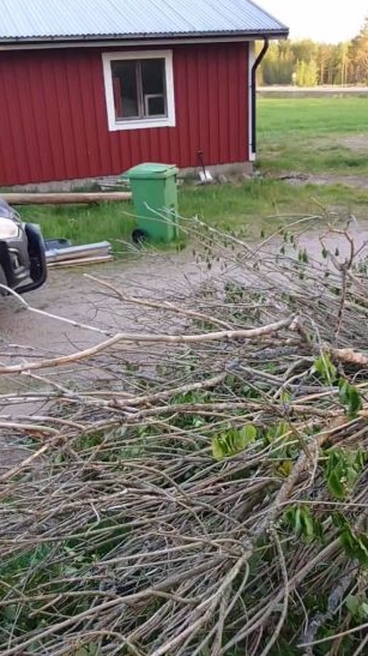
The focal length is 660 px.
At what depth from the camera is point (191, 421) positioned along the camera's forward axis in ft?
10.0

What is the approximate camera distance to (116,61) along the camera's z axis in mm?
12930

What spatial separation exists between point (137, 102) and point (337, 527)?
1257 centimetres

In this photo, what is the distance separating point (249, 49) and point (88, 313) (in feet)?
29.4

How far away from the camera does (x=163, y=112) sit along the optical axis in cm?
1348

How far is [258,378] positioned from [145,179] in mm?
6545

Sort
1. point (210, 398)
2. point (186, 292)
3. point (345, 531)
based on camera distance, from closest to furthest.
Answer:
point (345, 531)
point (210, 398)
point (186, 292)

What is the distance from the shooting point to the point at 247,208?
37.2ft

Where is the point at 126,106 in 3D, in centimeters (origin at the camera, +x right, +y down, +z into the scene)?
(-114, -439, 1333)

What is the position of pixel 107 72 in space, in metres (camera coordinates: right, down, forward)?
(-1.46, -4.83, 12.75)

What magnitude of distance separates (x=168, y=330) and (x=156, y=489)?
194 cm

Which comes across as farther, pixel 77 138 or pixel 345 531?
pixel 77 138

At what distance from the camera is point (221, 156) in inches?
549

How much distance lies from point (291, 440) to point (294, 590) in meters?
0.45

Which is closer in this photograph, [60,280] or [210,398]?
[210,398]

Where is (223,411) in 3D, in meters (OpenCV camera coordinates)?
(0.15, 0.33, 2.57)

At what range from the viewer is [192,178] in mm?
13792

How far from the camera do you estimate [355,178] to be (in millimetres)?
14295

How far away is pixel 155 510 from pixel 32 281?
13.1 ft

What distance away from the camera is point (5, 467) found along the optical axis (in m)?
2.89

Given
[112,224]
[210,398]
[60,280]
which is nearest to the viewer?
[210,398]

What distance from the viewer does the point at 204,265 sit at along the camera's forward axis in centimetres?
810

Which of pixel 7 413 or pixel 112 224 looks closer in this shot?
pixel 7 413
